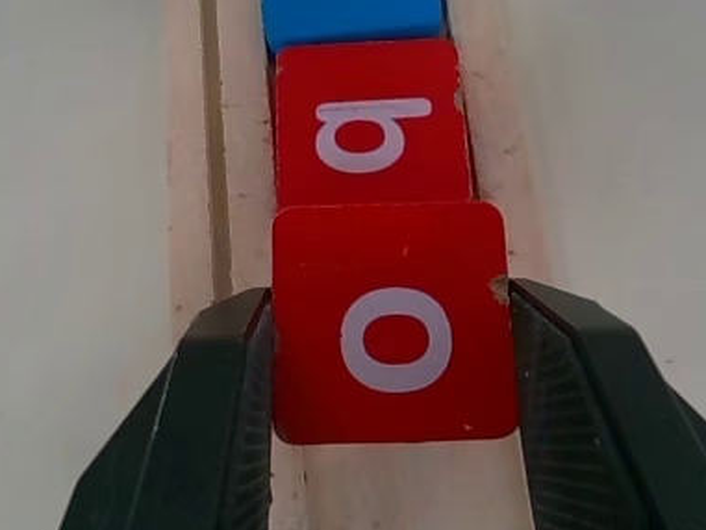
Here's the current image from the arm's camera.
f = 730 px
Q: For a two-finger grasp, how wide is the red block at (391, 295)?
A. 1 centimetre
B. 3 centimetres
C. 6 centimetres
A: B
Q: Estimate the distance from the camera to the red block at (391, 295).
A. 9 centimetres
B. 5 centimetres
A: A
